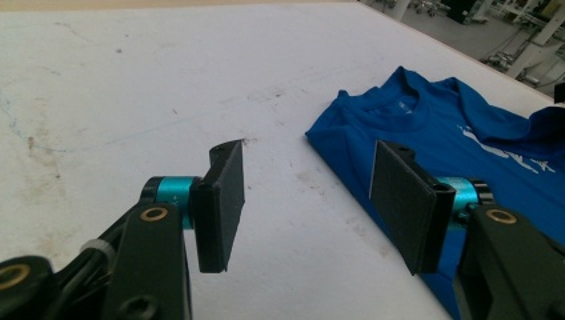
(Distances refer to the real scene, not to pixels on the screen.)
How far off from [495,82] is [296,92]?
1.217 ft

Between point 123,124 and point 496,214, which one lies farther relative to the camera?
point 123,124

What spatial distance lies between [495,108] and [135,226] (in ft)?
1.379

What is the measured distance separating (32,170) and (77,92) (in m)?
0.077

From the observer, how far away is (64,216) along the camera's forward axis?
0.143 metres

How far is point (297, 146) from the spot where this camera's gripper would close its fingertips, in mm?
115

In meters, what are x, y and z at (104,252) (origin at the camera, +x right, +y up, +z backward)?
(-0.040, -0.021, -0.065)

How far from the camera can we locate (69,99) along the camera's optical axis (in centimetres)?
20.4

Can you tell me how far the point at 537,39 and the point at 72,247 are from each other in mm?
2804

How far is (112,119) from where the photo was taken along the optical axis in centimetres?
20.0

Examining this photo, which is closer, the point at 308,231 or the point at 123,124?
the point at 308,231

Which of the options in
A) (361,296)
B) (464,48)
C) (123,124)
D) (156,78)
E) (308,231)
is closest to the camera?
(361,296)

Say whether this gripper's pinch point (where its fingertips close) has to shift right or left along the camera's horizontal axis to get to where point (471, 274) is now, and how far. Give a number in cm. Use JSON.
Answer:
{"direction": "right", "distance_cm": 3.7}

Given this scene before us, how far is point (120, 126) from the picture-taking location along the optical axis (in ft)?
0.645

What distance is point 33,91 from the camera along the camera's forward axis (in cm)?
20.1

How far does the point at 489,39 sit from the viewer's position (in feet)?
10.687

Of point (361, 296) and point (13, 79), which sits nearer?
point (361, 296)

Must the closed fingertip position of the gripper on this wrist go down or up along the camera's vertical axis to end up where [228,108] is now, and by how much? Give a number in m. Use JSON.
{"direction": "up", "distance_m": 0.044}

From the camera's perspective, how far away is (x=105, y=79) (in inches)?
9.04

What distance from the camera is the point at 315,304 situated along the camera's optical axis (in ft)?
0.467

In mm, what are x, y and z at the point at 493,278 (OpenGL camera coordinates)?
(43, -24, -58)

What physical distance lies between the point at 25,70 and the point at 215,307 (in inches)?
8.90

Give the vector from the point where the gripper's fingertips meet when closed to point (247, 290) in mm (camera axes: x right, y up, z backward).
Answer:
(-27, -61, -28)

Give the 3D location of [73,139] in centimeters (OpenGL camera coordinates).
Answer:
(-13.0, 1.3, -17.9)

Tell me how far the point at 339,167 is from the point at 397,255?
6.9 cm

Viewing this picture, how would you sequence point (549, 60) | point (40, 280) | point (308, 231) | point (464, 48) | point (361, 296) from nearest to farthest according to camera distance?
point (40, 280) → point (361, 296) → point (308, 231) → point (549, 60) → point (464, 48)

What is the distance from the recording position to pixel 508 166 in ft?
0.910
